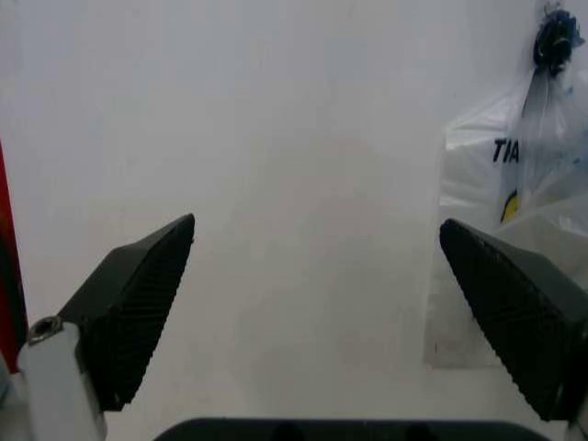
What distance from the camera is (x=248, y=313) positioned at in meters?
0.479

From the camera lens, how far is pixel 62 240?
0.455m

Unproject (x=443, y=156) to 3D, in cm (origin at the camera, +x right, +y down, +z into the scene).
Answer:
(22.6, -7.6, 44.4)

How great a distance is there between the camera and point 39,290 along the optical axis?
1.528 ft

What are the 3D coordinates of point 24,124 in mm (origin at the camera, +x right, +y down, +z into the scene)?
(-388, -109, 430)

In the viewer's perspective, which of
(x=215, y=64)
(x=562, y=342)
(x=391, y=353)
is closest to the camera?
(x=562, y=342)

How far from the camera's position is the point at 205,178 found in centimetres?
44.7

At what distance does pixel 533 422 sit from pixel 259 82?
62.7 cm

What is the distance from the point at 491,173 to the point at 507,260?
0.420m

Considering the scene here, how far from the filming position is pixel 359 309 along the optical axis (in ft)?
1.580

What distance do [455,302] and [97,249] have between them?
1.858 feet

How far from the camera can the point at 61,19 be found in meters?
0.411

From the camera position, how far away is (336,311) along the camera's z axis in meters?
0.482

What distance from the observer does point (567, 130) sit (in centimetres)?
44.2

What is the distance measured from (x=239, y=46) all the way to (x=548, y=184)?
0.489 m

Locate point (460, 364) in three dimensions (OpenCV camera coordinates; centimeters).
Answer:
(28.2, 17.5, 49.7)

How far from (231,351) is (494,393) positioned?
1.483ft

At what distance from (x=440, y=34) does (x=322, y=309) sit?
1.156ft

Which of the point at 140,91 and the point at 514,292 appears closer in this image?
the point at 514,292

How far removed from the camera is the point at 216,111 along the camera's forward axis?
1.424ft

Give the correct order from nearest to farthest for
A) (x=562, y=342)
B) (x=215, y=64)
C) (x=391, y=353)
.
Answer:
(x=562, y=342), (x=215, y=64), (x=391, y=353)

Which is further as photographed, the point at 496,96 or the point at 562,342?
the point at 496,96
